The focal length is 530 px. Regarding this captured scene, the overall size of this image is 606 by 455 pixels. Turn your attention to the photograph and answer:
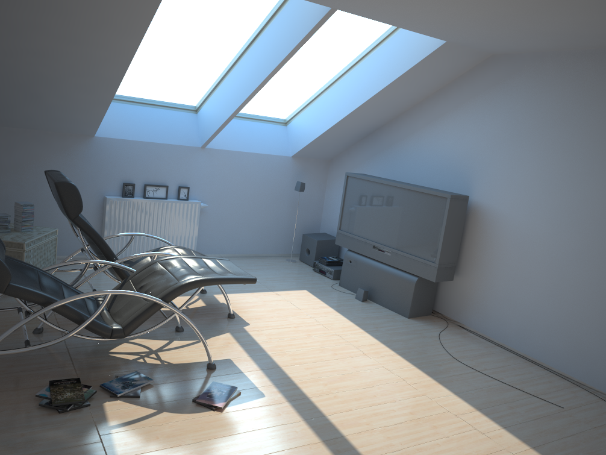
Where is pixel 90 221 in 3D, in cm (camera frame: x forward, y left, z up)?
(651, 259, 7)

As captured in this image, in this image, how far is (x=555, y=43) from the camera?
473 centimetres

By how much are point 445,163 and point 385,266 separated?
138 cm

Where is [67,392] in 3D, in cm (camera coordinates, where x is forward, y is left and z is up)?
(342, 151, -105)

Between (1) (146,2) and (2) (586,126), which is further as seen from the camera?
(2) (586,126)

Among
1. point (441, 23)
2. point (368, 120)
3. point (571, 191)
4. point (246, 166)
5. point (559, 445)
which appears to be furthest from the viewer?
point (246, 166)

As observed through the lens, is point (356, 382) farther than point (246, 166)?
No

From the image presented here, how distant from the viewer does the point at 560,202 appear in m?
4.96

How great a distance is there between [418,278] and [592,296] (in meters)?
1.76

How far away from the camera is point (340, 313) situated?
5842 mm

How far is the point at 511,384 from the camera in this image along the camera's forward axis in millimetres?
4584

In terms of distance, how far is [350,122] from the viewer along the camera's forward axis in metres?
6.85

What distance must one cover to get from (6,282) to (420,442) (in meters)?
2.81

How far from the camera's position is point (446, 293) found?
20.1ft

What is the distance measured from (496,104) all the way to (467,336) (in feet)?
8.05

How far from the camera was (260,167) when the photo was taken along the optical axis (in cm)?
755

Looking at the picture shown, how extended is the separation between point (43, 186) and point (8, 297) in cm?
162

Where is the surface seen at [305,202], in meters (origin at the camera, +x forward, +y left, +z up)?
(8.07, -0.03, 0.37)

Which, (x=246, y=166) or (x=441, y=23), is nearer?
(x=441, y=23)

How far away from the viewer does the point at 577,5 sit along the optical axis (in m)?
3.53

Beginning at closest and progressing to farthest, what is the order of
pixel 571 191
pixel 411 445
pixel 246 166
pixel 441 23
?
pixel 411 445
pixel 441 23
pixel 571 191
pixel 246 166

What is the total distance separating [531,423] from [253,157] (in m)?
4.89

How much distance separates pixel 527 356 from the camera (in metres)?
5.21
